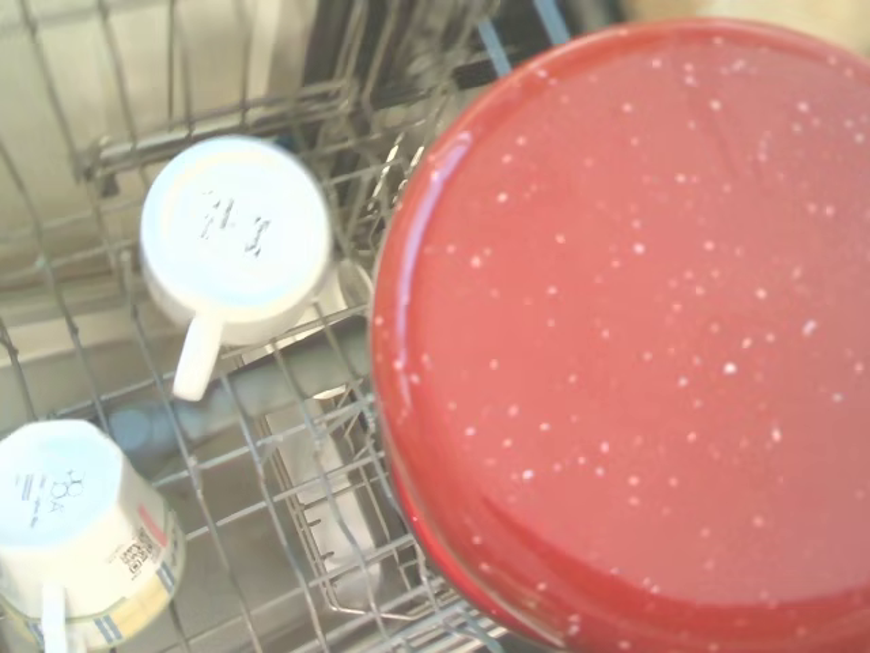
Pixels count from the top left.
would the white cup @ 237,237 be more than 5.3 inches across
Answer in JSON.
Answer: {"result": false}
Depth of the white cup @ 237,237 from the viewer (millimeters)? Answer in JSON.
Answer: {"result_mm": 393}
